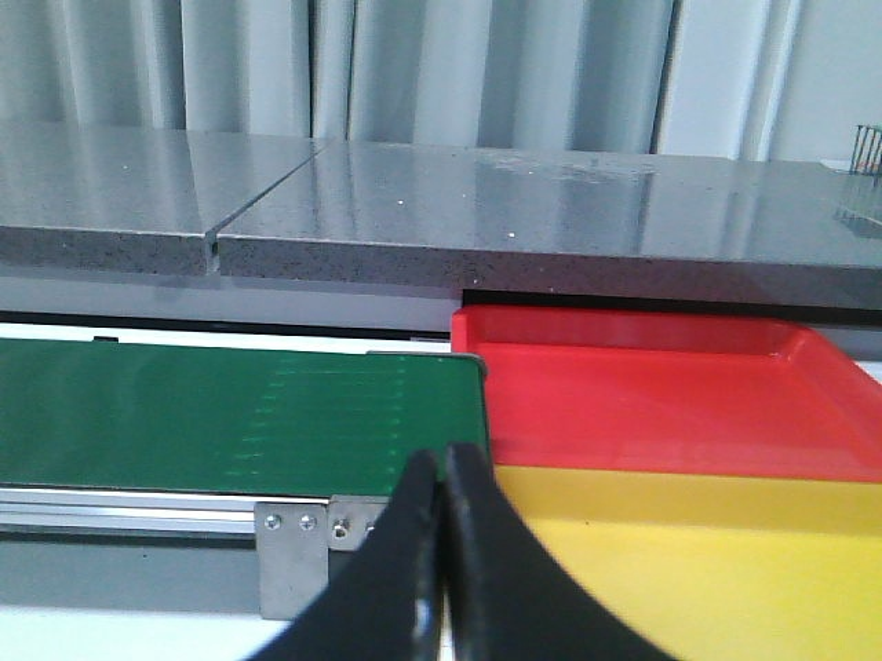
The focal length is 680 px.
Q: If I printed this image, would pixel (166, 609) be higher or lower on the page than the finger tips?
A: In the image, pixel (166, 609) appears lower than the finger tips.
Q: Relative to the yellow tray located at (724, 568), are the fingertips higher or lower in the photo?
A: In the photo, the fingertips appear higher than the yellow tray located at (724, 568).
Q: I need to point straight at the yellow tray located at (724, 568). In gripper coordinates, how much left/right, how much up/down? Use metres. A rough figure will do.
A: Aligning the claw with the yellow tray located at (724, 568) in the gripper's own frame takes 0.15 m right and 0.19 m down.
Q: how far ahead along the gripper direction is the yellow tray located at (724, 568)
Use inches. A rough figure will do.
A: Something like 8 in.
